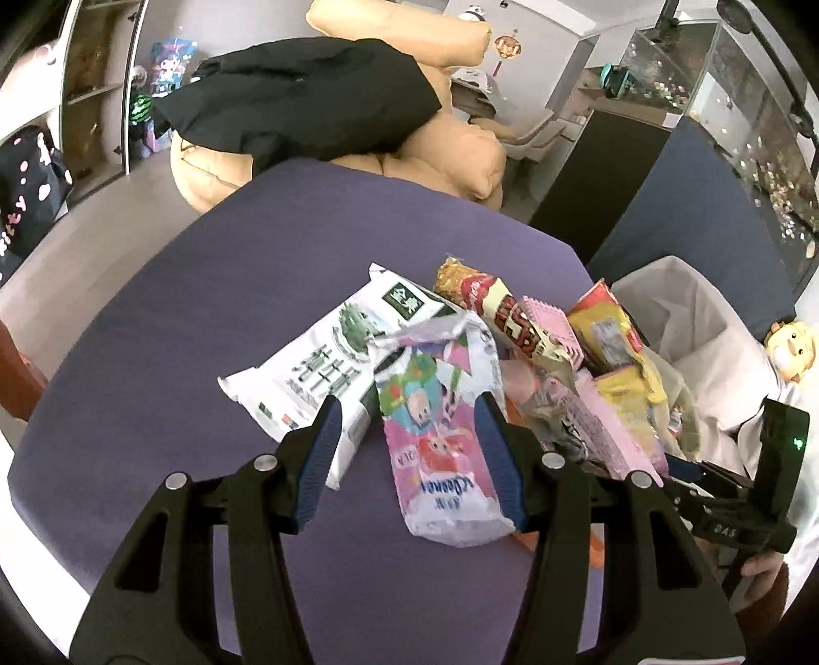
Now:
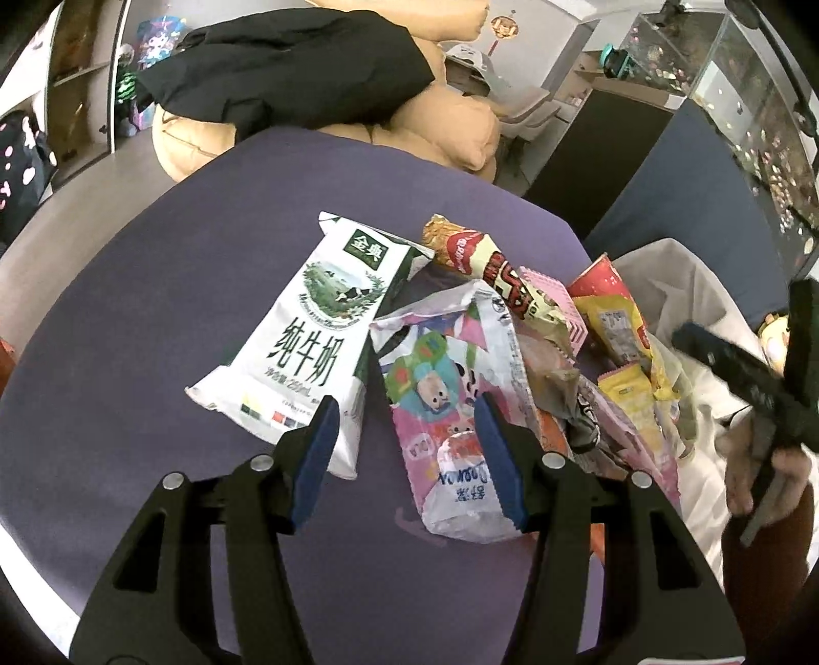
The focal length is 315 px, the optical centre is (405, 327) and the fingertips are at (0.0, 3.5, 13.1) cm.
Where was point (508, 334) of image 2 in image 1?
[491, 362]
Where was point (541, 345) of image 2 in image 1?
[529, 374]
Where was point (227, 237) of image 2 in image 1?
[254, 269]
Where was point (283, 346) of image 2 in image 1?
[307, 364]
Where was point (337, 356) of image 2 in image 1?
[351, 383]
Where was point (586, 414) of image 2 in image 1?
[572, 433]
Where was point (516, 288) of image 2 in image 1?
[525, 329]
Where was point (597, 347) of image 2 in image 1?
[595, 368]
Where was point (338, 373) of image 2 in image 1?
[347, 398]
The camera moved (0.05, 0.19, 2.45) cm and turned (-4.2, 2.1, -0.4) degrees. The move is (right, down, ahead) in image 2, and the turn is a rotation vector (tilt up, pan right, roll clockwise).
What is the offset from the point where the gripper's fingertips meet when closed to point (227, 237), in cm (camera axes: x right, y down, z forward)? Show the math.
Same point in image 1: (254, 269)
Lens distortion: too large to triangulate
Estimated depth ≈ 20.8 cm
Right of the camera ≈ -13.8 cm
Down from the camera ≈ -7.0 cm
From the fingertips = (right, down, depth) − fingertips = (-13.8, -7.0, 20.8) − (0.0, 3.5, 13.1) = (-13.8, -10.5, 7.7) cm
Would closing now pinch that exact spot? no
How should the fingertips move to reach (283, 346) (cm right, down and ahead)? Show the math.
Same point in image 1: (307, 364)
Lens distortion: too large to triangulate
Estimated depth ≈ 13.7 cm
Right of the camera ≈ -5.6 cm
Down from the camera ≈ 0.8 cm
From the fingertips = (right, down, depth) − fingertips = (-5.6, 0.8, 13.7) − (0.0, 3.5, 13.1) = (-5.6, -2.7, 0.6) cm
Would closing now pinch that exact spot? no
